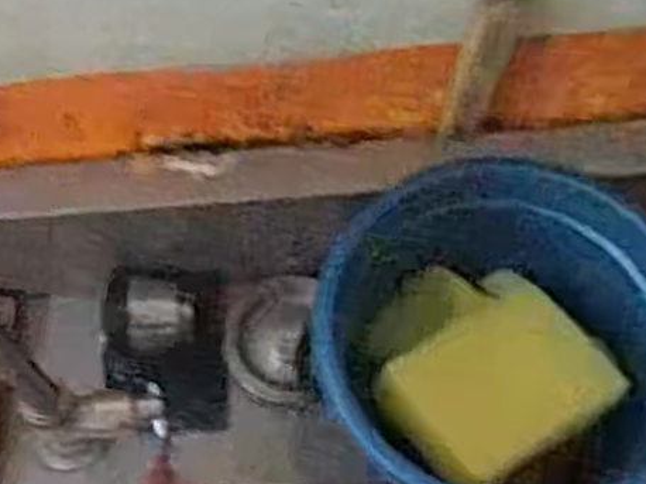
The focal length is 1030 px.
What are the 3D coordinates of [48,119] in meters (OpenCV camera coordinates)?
(-0.146, -0.065, 0.542)

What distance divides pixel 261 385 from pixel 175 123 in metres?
0.182

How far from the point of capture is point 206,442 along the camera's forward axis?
63.2 centimetres

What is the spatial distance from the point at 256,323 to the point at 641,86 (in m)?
0.259

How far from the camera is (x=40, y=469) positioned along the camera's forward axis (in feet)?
2.041

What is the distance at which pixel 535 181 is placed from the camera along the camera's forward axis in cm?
57.9

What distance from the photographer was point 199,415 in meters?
0.631

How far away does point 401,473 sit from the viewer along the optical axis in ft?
1.692

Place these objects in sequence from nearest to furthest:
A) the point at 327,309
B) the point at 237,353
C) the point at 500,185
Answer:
1. the point at 327,309
2. the point at 500,185
3. the point at 237,353

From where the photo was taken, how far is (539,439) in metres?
0.529

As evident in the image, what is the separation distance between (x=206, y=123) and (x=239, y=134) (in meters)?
0.020

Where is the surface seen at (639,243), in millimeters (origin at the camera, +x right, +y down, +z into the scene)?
(165, 1, 561)

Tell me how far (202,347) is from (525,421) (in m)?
0.204

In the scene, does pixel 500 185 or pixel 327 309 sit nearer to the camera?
pixel 327 309

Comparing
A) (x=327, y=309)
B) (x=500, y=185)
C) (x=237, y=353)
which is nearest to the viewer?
(x=327, y=309)

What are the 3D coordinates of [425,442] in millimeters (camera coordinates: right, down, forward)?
(51, 101, 522)

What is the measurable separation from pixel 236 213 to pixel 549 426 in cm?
22.6

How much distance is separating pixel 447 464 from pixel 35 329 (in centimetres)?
28.0

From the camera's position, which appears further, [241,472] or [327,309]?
[241,472]

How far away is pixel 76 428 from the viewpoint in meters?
0.580

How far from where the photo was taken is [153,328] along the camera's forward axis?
61.8 cm

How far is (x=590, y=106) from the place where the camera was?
0.577m
